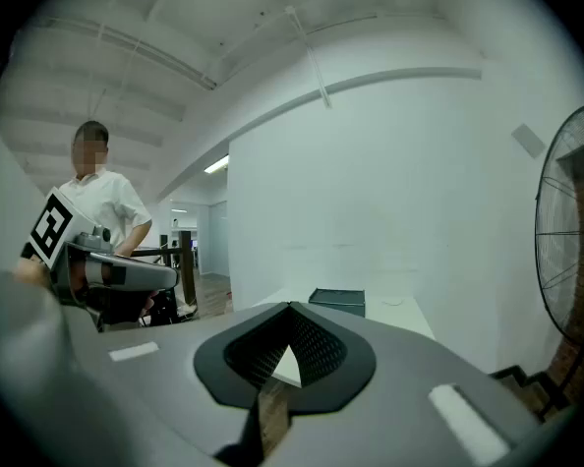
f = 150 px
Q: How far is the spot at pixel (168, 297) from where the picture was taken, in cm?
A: 140 cm
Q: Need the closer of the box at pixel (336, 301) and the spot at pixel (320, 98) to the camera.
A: the box at pixel (336, 301)
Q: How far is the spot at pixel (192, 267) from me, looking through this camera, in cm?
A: 195 cm
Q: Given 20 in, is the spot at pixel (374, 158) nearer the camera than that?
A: no
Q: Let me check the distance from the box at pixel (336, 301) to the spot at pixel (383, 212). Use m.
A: 0.49 m
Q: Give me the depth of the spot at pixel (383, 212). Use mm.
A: 687 mm
